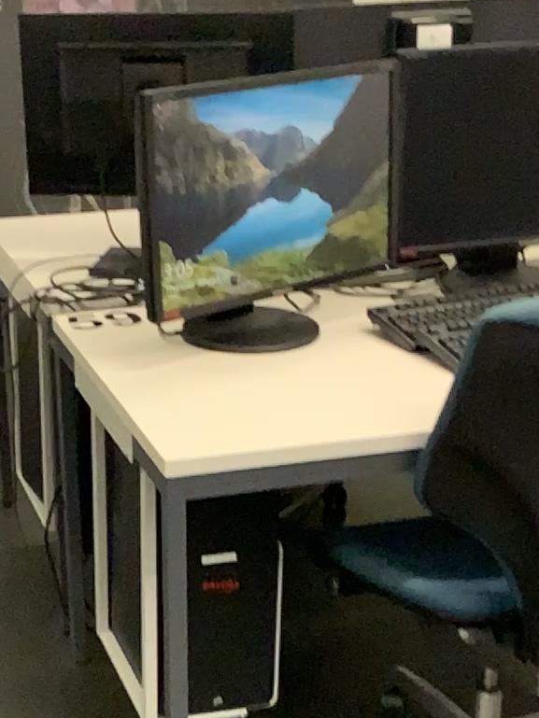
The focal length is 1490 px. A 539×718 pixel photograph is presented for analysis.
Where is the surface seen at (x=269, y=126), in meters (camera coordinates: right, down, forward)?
(0.00, -0.39, 2.61)

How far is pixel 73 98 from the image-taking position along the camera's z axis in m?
3.11

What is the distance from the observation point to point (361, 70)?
9.23 ft

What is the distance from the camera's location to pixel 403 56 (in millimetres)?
2831

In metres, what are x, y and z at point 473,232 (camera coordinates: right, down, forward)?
(0.38, -0.23, 2.87)

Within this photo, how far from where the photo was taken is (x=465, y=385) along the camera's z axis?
2.11m

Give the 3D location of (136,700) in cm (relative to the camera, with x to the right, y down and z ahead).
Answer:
(-24, 62, 265)

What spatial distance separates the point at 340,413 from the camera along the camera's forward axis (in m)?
2.28

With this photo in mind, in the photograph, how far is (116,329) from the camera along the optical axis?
107 inches

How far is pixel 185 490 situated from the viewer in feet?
6.93

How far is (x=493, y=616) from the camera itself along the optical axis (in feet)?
7.55

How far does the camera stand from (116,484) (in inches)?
102
